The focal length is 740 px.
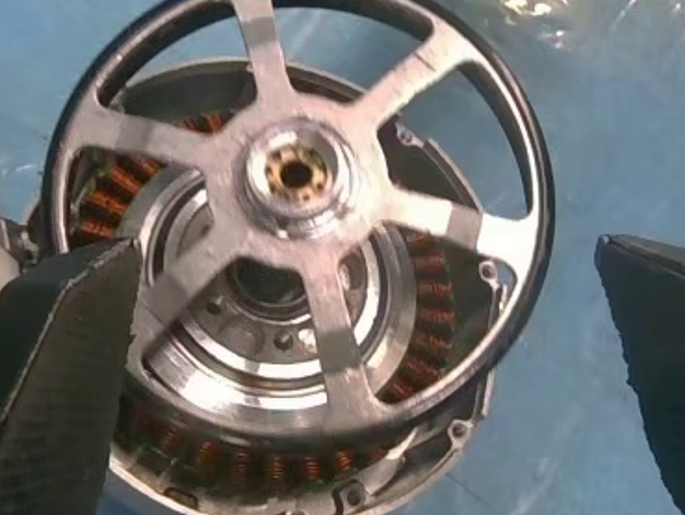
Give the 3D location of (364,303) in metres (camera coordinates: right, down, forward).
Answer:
(0.004, 0.009, 0.142)

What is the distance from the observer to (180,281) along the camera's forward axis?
12.3 cm

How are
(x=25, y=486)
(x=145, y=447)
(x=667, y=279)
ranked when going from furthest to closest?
(x=145, y=447) > (x=667, y=279) > (x=25, y=486)

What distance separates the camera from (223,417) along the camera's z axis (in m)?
0.123

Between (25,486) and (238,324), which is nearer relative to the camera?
(25,486)

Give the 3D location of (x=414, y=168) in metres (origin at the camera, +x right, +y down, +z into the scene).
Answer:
(0.015, -0.019, 0.154)

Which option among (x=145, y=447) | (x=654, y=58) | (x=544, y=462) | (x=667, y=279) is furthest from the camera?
(x=654, y=58)

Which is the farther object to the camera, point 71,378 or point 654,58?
point 654,58

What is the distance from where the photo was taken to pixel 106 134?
125 millimetres

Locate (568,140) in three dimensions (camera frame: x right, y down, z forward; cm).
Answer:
(7.2, -3.8, 23.6)

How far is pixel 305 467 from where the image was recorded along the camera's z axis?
0.421 feet

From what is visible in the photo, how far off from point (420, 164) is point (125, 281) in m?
0.076

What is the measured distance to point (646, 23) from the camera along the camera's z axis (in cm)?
27.9

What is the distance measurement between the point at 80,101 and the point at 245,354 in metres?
0.054

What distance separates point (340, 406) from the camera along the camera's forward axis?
0.126 meters

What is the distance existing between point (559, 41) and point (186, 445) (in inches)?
7.83

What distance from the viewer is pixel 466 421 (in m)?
0.135

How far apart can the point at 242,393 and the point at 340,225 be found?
3.3 cm

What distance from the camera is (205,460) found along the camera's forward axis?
124 millimetres

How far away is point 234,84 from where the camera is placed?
147 mm

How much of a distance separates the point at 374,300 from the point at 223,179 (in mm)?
39

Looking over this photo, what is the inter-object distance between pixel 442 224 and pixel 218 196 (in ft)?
0.133

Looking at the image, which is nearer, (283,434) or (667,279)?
(667,279)
